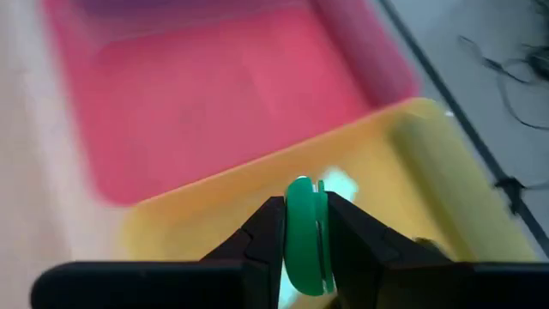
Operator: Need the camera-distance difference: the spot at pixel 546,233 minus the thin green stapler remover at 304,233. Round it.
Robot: ~126 centimeters.
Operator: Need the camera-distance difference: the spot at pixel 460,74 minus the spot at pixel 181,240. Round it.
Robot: ~139 centimeters.
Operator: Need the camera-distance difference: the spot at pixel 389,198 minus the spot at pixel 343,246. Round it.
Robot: ~19 centimeters.
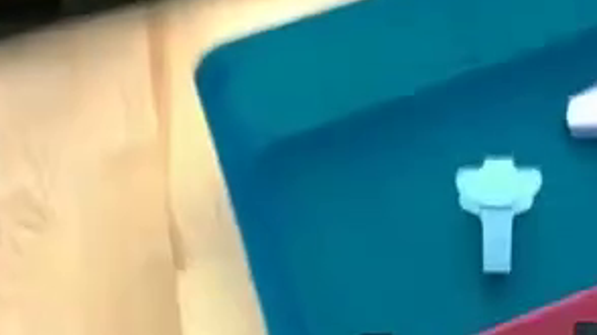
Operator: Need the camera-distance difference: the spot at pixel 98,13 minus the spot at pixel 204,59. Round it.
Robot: ~14 centimeters.
